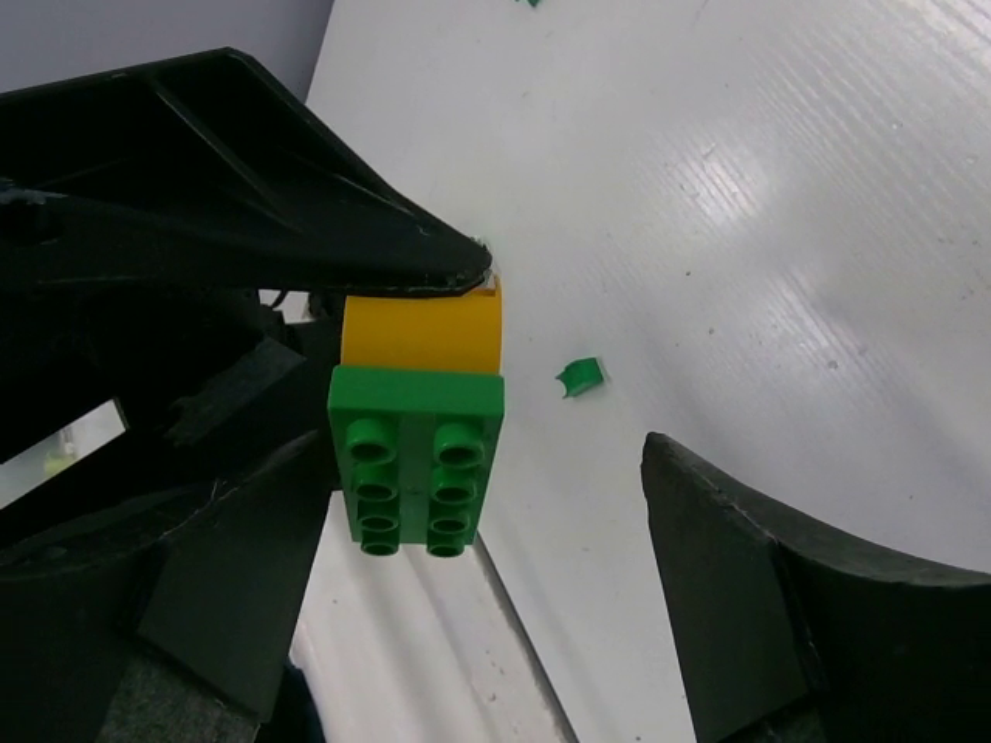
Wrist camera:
(1) Does the green lego at x=414, y=432 measure wider than 2 in across?
Solution: nope
(2) How far off is the green lego at x=414, y=432 from whoever took this picture? (Unit: inches) Number only.
Solution: 4.5
